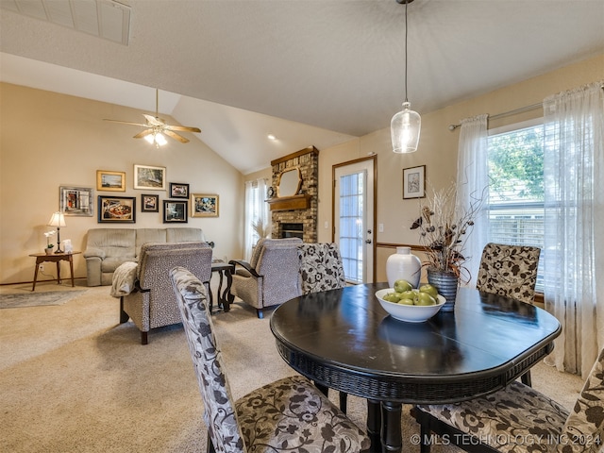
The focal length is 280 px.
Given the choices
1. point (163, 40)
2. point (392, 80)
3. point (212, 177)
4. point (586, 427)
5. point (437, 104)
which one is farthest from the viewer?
point (212, 177)

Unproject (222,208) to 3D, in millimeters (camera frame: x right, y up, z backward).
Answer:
(-2150, 496, -7520)

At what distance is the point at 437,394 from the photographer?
0.84 meters

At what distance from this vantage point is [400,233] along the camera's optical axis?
3652mm

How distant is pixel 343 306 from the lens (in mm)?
1484

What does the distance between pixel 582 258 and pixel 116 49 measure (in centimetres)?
385

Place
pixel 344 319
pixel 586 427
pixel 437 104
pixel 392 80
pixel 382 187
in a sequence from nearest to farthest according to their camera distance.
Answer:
pixel 586 427
pixel 344 319
pixel 392 80
pixel 437 104
pixel 382 187

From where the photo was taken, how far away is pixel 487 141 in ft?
9.02

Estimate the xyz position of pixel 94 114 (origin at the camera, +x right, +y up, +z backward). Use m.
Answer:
(-4.35, 2.35, -5.86)

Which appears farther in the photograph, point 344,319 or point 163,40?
point 163,40

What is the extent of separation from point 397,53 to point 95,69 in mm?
2509

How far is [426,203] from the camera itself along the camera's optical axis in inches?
132

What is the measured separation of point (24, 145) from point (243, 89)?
5.24 m

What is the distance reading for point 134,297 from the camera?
2.83 m

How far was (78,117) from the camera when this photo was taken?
5.70 m

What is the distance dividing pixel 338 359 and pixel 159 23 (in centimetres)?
224

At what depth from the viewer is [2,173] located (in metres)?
5.04

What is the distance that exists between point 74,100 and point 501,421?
306 inches

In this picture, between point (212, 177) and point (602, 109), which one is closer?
point (602, 109)

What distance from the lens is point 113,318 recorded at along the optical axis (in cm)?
339

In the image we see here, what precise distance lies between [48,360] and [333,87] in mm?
3483

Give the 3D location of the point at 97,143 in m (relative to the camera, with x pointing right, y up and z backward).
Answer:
(-4.33, 1.75, -5.91)

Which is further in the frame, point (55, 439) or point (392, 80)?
point (392, 80)
